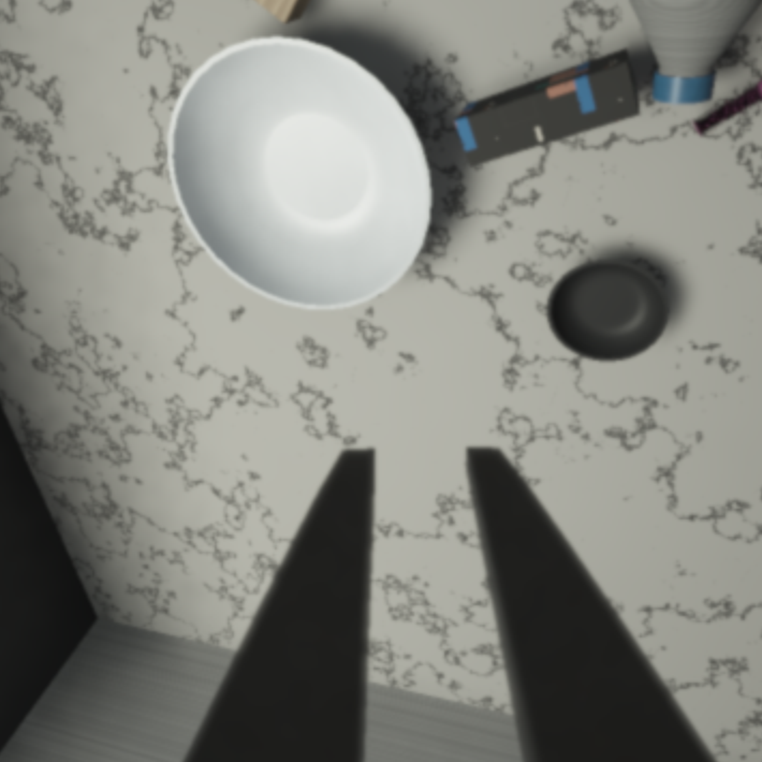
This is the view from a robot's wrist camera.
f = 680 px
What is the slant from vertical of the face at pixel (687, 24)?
58°
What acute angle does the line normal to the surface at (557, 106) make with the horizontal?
90°
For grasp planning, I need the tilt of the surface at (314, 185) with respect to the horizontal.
0°
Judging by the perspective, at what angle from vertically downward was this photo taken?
40°
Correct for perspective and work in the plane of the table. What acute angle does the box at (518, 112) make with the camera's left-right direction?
23°
